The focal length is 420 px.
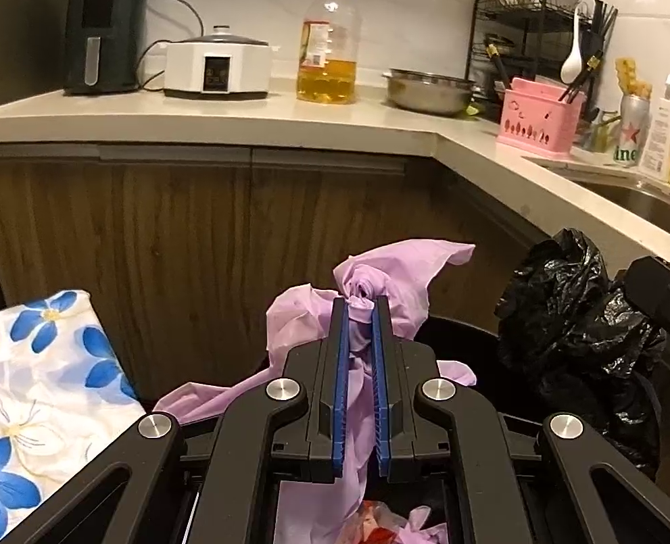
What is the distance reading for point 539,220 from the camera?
1.437 ft

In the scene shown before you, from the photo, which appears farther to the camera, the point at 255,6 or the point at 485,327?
the point at 255,6

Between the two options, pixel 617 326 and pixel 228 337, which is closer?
pixel 617 326

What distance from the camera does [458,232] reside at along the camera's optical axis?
698 mm

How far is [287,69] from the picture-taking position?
1119 mm

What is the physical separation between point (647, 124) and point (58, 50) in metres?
1.615

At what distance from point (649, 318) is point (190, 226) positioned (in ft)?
2.443

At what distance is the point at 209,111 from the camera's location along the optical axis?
0.687 metres

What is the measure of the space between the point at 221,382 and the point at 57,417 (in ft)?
2.301

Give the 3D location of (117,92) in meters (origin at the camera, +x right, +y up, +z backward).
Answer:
(-0.570, 0.434, -0.879)

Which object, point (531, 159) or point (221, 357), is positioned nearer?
point (531, 159)

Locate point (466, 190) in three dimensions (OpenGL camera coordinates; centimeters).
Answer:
(22.3, 13.5, -66.4)

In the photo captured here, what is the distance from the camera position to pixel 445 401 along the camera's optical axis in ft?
0.260

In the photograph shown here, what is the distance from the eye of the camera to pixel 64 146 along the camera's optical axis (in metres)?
0.624

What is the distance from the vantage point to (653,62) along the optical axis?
0.691 meters

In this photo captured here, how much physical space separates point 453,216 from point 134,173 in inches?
23.14

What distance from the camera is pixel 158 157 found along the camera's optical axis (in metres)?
0.672
